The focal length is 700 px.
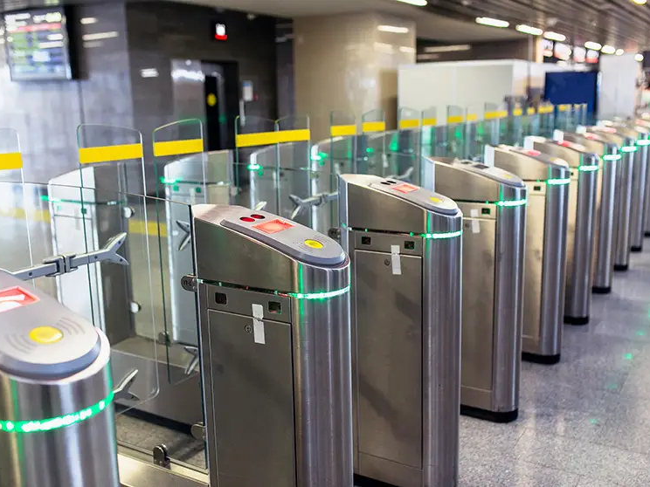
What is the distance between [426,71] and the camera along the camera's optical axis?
9942 mm

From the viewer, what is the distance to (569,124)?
10202 millimetres

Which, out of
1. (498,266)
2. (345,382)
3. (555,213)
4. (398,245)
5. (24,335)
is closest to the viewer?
(24,335)

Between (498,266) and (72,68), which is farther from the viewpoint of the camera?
(72,68)

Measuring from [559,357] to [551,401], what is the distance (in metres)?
0.54

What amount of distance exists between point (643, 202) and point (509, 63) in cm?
390

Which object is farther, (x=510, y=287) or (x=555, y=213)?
(x=555, y=213)

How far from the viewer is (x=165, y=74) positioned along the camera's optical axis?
848cm

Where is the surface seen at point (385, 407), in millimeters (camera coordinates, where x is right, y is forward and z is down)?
(223, 2572, 601)

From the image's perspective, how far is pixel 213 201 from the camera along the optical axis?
3804mm

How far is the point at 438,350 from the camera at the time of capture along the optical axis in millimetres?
2460

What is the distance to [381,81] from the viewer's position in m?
10.1

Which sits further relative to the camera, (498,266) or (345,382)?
(498,266)

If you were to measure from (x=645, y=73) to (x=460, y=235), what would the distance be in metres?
12.0

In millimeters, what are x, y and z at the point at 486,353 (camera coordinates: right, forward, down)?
(715, 3106, 490)

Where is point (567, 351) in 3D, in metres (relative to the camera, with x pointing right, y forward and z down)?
(1.38, 3.97, 0.61)

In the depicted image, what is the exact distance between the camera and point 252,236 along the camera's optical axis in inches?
71.4

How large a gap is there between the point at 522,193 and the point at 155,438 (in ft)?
6.05

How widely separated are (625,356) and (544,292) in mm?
661

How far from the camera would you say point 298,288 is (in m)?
1.77

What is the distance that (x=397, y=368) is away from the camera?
252cm

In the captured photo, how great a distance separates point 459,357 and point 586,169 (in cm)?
215

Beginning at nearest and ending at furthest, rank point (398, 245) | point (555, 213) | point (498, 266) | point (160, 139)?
1. point (398, 245)
2. point (498, 266)
3. point (555, 213)
4. point (160, 139)
